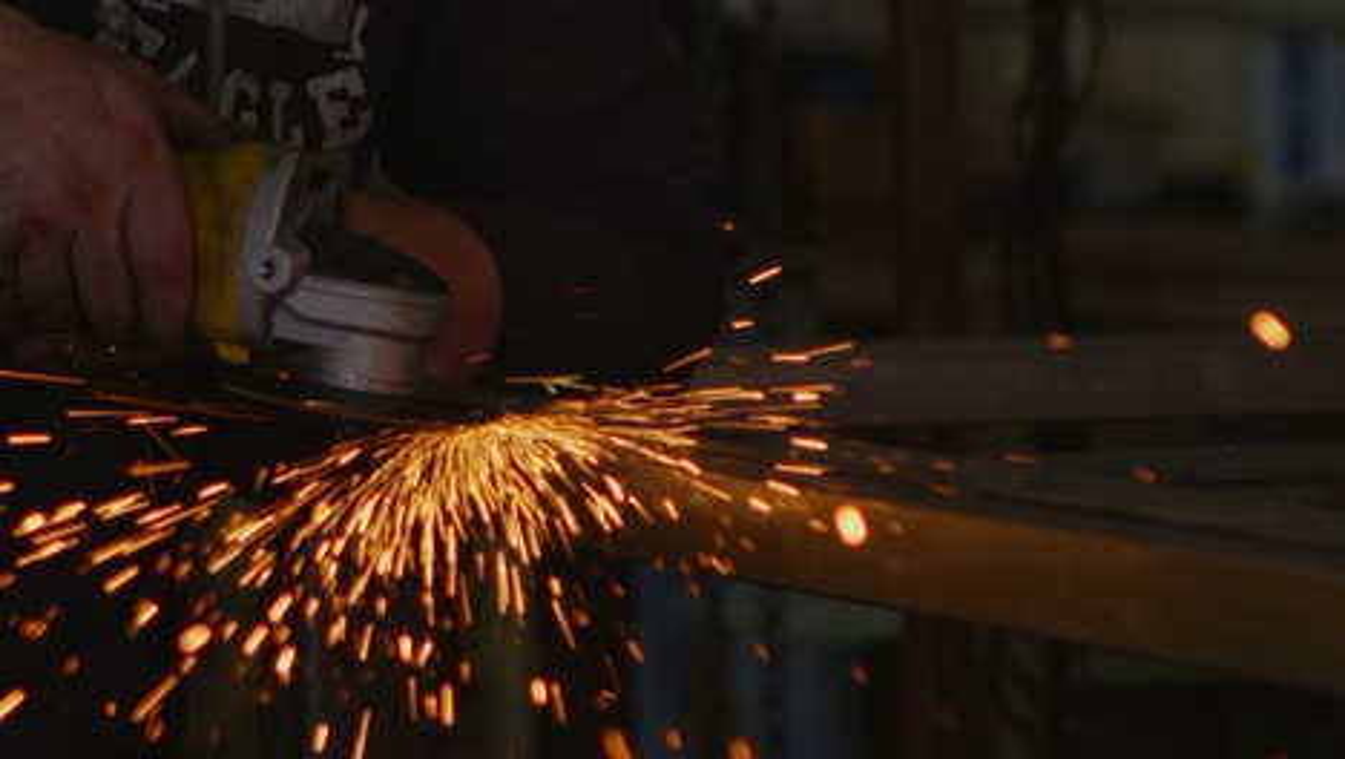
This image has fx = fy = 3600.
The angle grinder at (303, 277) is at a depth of 1.53 metres.
